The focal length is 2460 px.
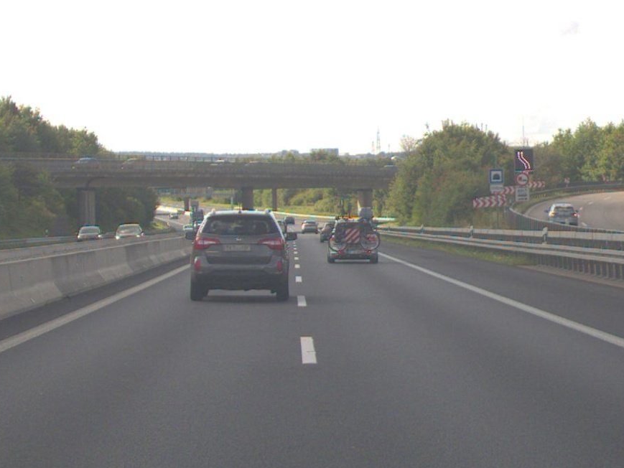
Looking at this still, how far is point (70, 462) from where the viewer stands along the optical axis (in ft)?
49.8

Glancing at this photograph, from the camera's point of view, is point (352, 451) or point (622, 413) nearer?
point (352, 451)

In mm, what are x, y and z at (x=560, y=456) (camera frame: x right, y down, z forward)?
(1588, 1413, 15710)

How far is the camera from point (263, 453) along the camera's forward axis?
16093 millimetres

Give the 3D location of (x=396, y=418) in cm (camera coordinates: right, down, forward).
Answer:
(65, 141, 1897)

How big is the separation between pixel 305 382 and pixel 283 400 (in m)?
2.26

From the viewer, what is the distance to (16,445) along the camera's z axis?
16.4 meters

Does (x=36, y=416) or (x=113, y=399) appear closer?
(x=36, y=416)

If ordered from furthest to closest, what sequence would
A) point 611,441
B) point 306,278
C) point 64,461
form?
1. point 306,278
2. point 611,441
3. point 64,461

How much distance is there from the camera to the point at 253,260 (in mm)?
44256

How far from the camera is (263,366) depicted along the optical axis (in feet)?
81.7

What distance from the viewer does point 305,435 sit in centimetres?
1727

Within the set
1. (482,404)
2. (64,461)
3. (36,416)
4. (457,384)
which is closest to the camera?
(64,461)

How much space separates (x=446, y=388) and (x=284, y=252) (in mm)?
22600

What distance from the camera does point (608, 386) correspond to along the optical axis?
72.7 feet

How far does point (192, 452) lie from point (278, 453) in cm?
65

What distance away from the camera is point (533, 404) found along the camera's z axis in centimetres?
1996

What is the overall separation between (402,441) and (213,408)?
317cm

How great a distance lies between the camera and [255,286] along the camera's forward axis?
45.0 meters

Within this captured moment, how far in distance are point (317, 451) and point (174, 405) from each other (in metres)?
3.86

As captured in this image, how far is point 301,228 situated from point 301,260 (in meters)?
0.64

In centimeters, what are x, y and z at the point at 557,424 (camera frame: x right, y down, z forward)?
(181, 140, 1815)

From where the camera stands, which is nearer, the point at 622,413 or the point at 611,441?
the point at 611,441
